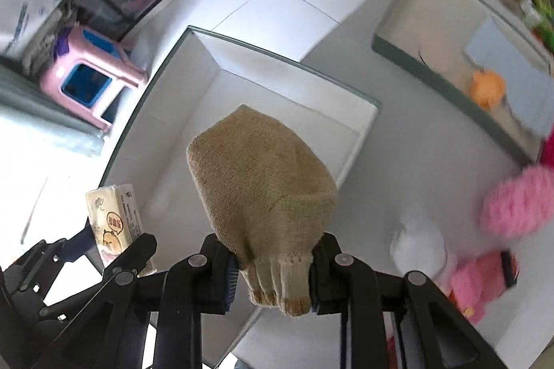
A robot computes the horizontal offset from the tissue pack to the tan knitted mitt in image pixels, with x increasing rightward. Is that offset positive or negative?
Positive.
For an arm entering from the right edge of the camera's view, which of the tissue pack or the tan knitted mitt is first in line?
The tan knitted mitt.
